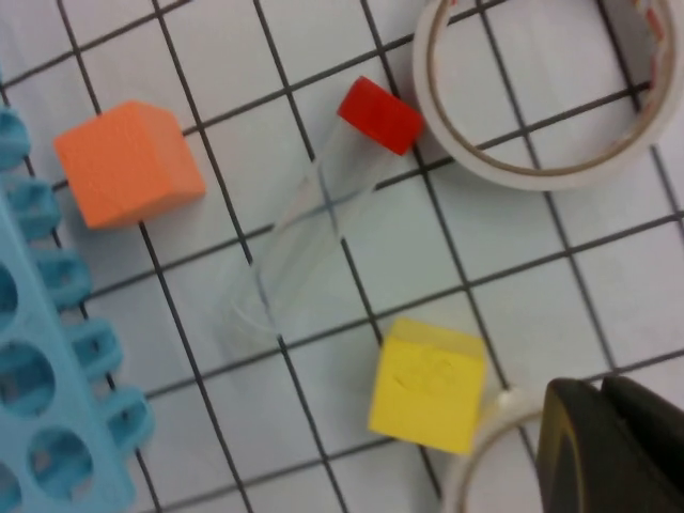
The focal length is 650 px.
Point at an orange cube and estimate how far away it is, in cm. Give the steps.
Location: (129, 165)
Edges: (72, 188), (184, 140)
Apparent size = sqrt((184 - 72)^2 + (188 - 140)^2) = 122 px
Physical size: about 4.8 cm
Depth = focal length * physical size / apparent size = 650 * 4.8 / 122 = 25.6 cm
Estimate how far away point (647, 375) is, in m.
0.244
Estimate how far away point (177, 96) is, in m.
0.276
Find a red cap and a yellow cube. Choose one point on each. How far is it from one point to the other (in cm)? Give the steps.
Red cap: pixel (376, 112), depth: about 23.7 cm
Yellow cube: pixel (433, 368), depth: about 22.5 cm
Gap across the image: about 9.3 cm
Depth gap = 23.7 - 22.5 = 1.2 cm
Straight-line distance = sqrt(gap across the image^2 + depth gap^2) = sqrt(9.3^2 + 1.2^2) = 9.4 cm
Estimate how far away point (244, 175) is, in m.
0.272
